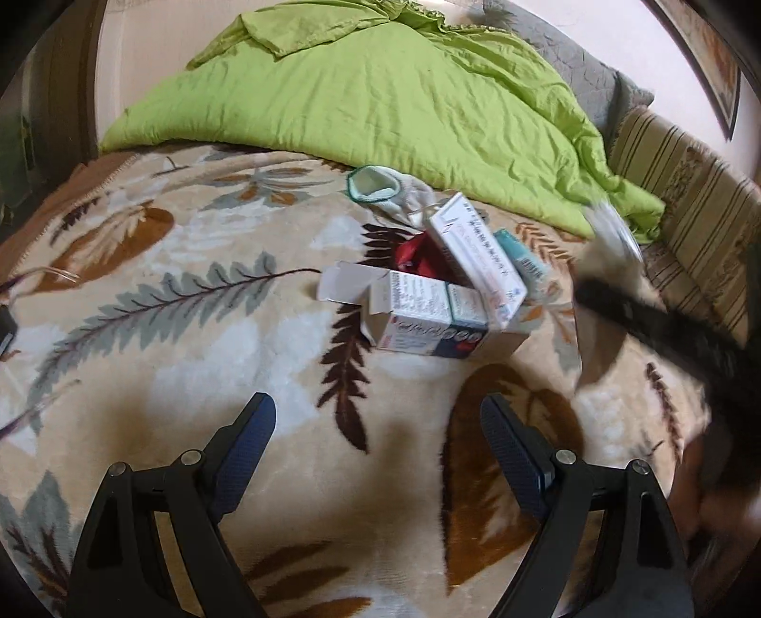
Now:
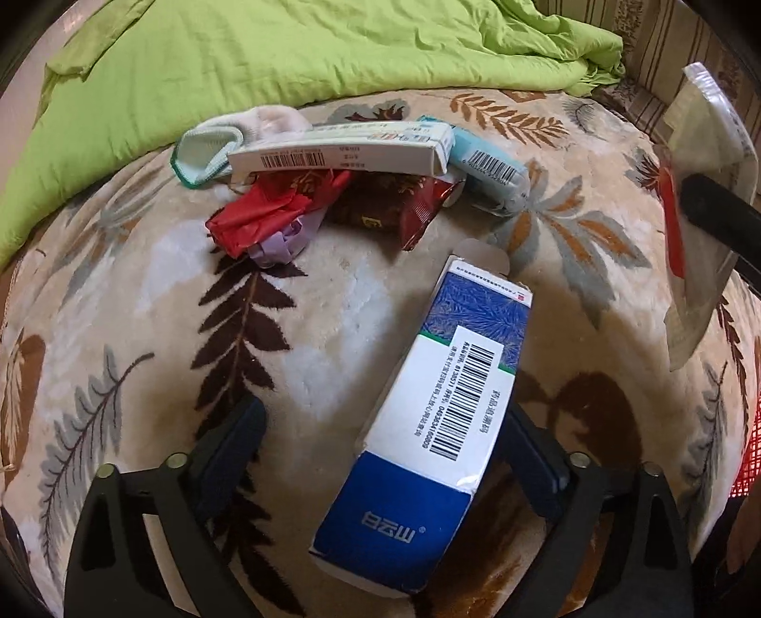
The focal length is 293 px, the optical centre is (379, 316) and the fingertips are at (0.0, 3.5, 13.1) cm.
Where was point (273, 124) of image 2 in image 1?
[417, 192]
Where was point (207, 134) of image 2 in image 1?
[380, 175]
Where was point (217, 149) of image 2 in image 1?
[378, 187]
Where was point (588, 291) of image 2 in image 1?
[565, 356]
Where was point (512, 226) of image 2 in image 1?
[530, 309]
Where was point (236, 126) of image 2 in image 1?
[398, 181]
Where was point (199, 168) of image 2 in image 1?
[361, 192]
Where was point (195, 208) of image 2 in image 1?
[356, 213]
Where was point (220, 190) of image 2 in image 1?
[368, 211]
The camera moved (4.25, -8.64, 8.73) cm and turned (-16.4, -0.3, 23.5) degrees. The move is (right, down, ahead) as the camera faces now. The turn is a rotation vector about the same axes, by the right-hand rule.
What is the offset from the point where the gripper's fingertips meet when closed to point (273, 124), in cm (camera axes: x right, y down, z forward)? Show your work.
In image 1: (417, 192)
Lens distortion: too large to triangulate
Estimated depth ≈ 15.9 cm
Right of the camera ≈ -7.2 cm
Down from the camera ≈ -13.2 cm
From the fingertips = (right, down, depth) − fingertips = (-7.2, -13.2, 15.9) − (0.0, 3.5, 13.1) = (-7.2, -16.7, 2.8) cm
Between the fingers? no
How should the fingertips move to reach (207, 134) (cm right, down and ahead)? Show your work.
In image 1: (380, 175)
Lens distortion: too large to triangulate
Estimated depth ≈ 13.9 cm
Right of the camera ≈ -11.2 cm
Down from the camera ≈ -11.9 cm
From the fingertips = (right, down, depth) − fingertips = (-11.2, -11.9, 13.9) − (0.0, 3.5, 13.1) = (-11.2, -15.4, 0.8) cm
Between the fingers? no
